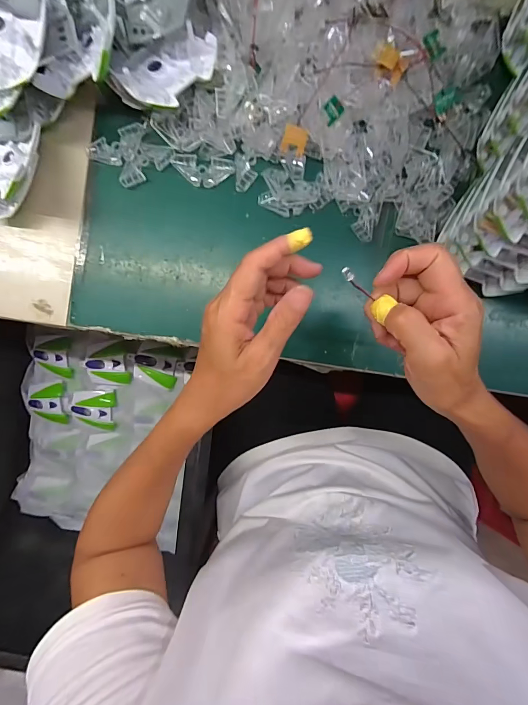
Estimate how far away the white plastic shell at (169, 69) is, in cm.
34.7
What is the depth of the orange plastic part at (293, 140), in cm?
36.8
